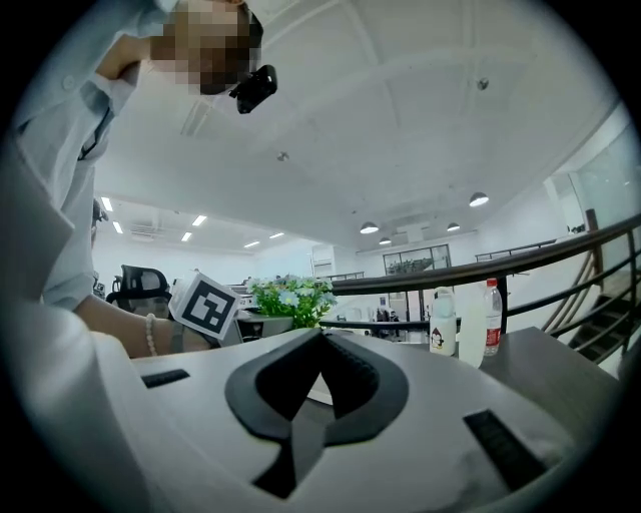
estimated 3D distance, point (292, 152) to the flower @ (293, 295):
3.36m
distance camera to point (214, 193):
2.14m
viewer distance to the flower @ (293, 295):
0.28m
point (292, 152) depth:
2.78m
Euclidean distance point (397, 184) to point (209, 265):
7.58m
